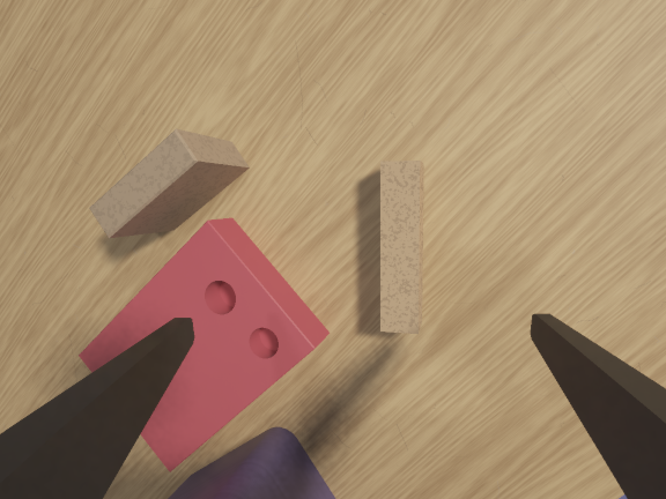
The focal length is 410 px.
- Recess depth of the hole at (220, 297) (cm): 1.2
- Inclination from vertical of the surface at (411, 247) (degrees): 90
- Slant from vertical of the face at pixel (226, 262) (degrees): 90
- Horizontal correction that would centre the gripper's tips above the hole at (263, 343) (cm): 6.3
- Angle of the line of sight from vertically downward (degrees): 19
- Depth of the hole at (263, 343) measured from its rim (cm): 1.0
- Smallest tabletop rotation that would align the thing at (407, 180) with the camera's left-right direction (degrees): 89
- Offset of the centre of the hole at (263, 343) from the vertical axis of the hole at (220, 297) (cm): 2.8
